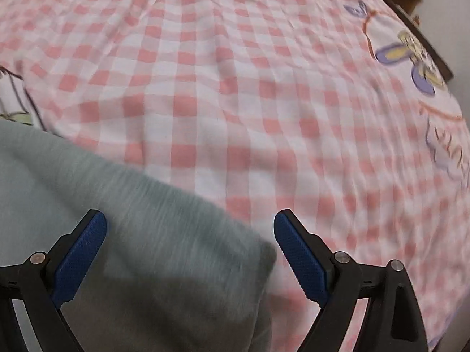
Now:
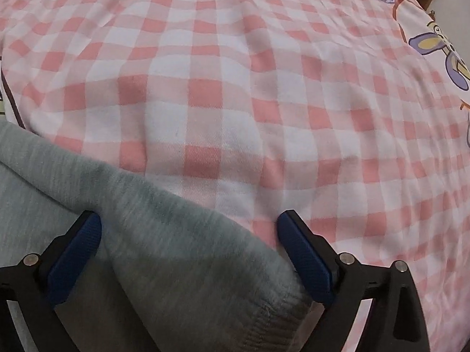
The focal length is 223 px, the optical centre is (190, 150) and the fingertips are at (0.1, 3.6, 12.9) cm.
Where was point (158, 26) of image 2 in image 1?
[151, 56]
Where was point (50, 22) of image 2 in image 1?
[60, 47]
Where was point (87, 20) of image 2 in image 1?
[94, 49]
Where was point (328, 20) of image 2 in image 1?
[292, 42]
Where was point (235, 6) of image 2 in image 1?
[211, 39]
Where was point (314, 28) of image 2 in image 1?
[277, 52]
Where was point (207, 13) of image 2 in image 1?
[188, 45]
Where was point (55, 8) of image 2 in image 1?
[64, 33]
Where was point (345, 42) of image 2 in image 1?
[304, 62]
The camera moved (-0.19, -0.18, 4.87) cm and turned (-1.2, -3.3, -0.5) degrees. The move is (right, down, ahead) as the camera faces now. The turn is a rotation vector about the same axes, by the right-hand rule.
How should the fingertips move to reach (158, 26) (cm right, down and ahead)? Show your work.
In image 1: (151, 56)
Lens distortion: too large to triangulate
Depth by eye ≈ 13.7 cm
Right of the camera ≈ -2.2 cm
Down from the camera ≈ -8.7 cm
Offset = (right, down, depth) - fingertips = (-2.2, -8.7, 13.7) - (0.1, 3.6, 12.9) = (-2.3, -12.3, 0.8) cm
Would the fingertips close on that exact spot? no
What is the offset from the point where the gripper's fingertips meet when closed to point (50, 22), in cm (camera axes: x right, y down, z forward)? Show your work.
In image 1: (60, 47)
Lens distortion: too large to triangulate
Depth by eye ≈ 13.5 cm
Right of the camera ≈ -11.6 cm
Down from the camera ≈ -10.6 cm
Offset = (right, down, depth) - fingertips = (-11.6, -10.6, 13.5) - (0.1, 3.6, 12.9) = (-11.7, -14.2, 0.6) cm
Would the fingertips close on that exact spot? no
